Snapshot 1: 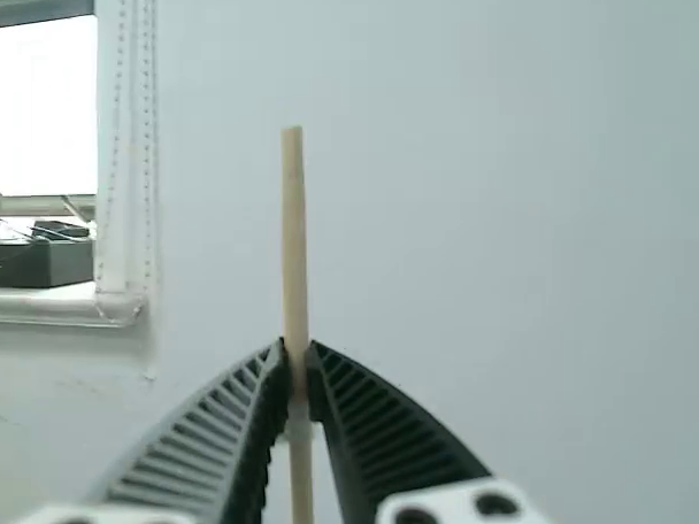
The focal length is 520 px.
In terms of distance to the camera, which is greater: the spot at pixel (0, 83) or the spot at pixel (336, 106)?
the spot at pixel (0, 83)

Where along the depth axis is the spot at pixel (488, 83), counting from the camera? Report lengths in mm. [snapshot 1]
460 mm

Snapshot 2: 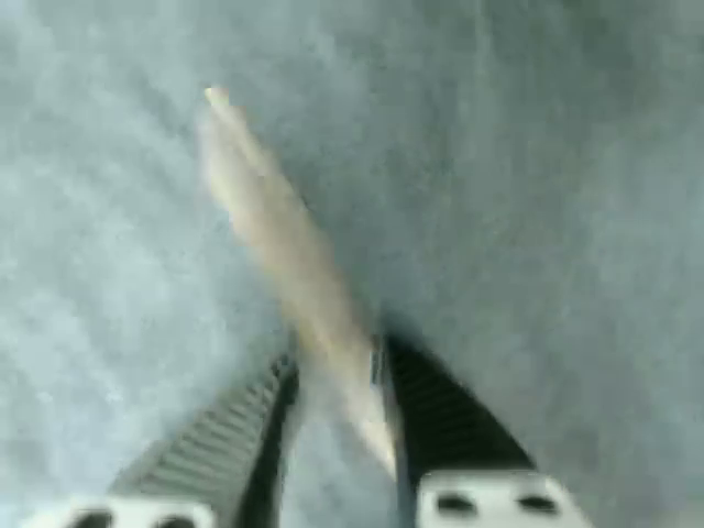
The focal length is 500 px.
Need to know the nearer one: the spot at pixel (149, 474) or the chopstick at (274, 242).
the spot at pixel (149, 474)

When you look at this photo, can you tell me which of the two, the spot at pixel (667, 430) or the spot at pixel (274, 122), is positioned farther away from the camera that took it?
the spot at pixel (667, 430)

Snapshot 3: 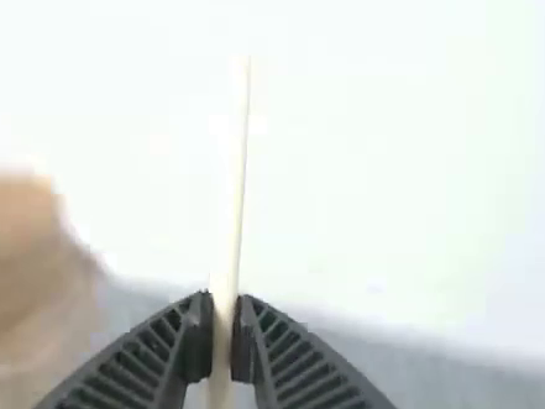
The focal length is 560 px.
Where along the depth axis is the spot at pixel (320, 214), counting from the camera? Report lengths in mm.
438 mm

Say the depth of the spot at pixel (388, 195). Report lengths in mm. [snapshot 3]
420 mm

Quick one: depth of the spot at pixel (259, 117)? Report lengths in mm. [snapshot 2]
103 mm

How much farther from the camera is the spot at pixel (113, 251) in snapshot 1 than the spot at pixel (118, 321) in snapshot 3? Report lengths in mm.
118 mm

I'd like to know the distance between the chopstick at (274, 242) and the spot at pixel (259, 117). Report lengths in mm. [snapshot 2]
28 mm

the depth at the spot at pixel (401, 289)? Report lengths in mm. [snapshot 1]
480 mm

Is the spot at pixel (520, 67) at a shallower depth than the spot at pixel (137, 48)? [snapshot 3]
yes

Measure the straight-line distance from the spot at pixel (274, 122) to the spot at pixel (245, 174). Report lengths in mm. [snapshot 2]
13 mm

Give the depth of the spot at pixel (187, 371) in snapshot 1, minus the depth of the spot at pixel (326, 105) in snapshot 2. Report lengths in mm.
428 mm

